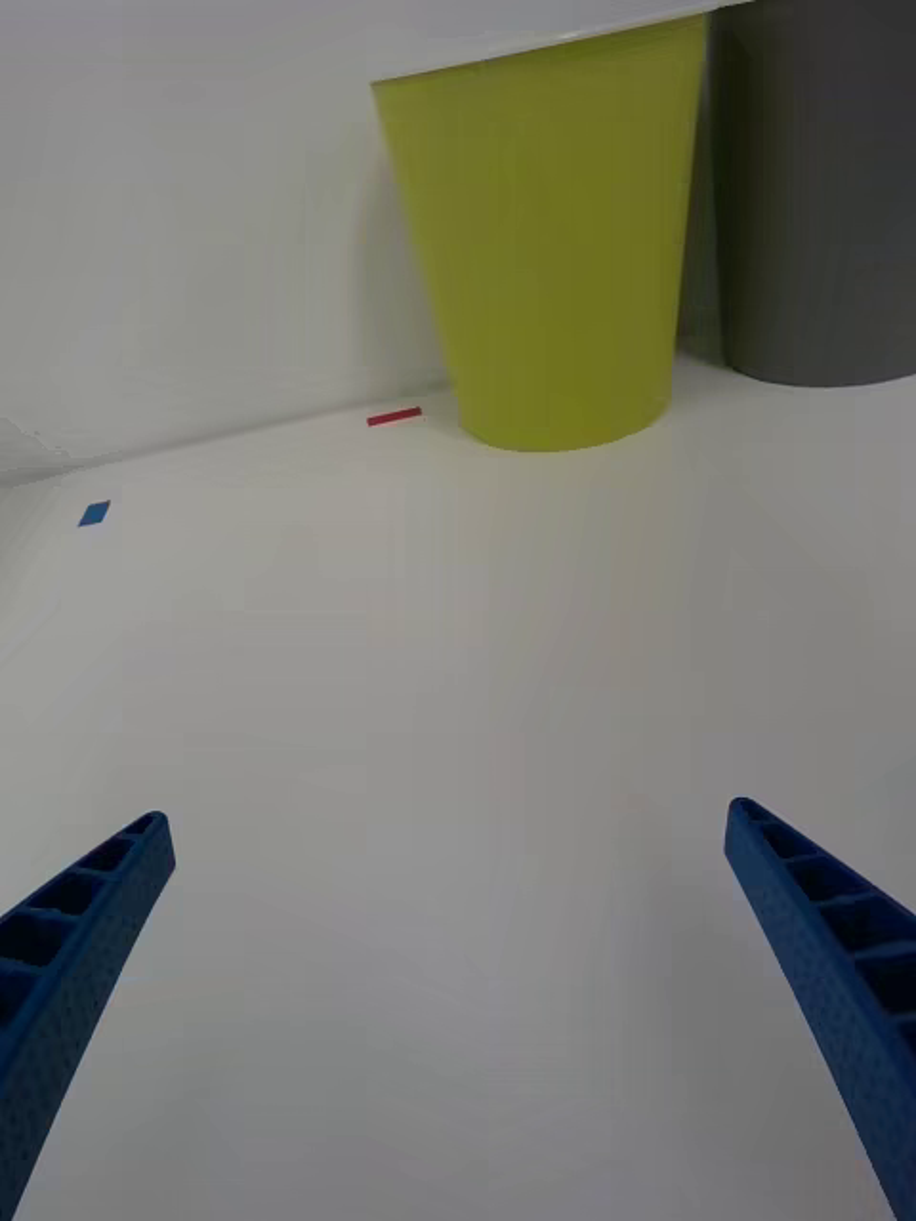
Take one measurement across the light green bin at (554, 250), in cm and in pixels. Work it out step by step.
True size ≈ 23.2 cm
Opposite edges: (539, 50), (620, 438)
Apparent size = sqrt((620 - 539)^2 + (438 - 50)^2) = 396 px
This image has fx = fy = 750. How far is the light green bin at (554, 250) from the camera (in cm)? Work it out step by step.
Distance from the camera = focal length * true size / apparent size = 750 * 23.2 / 396 = 43.9 cm
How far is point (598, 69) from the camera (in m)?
0.374
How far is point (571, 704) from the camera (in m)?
0.325
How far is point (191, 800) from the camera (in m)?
0.318
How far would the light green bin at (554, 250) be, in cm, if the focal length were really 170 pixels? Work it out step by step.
Distance from the camera = focal length * true size / apparent size = 170 * 23.2 / 396 = 10.0 cm
